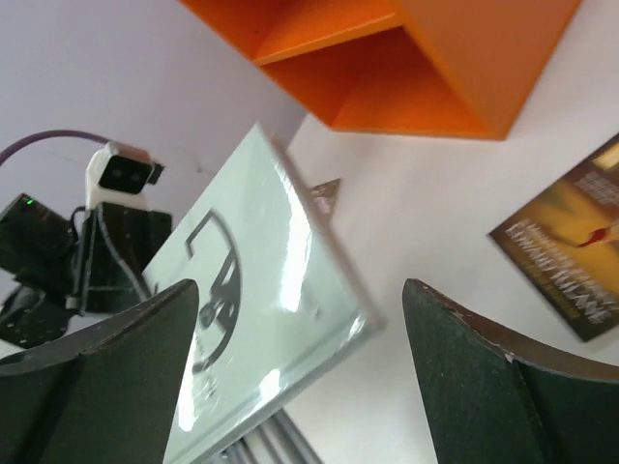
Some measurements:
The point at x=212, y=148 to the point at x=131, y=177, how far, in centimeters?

46 cm

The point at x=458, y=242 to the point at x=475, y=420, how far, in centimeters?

33 cm

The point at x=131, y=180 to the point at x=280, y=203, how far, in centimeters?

23 cm

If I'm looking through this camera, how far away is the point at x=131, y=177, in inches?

14 in

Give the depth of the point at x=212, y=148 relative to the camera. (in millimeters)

801 mm

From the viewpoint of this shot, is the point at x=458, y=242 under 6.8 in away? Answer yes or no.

no

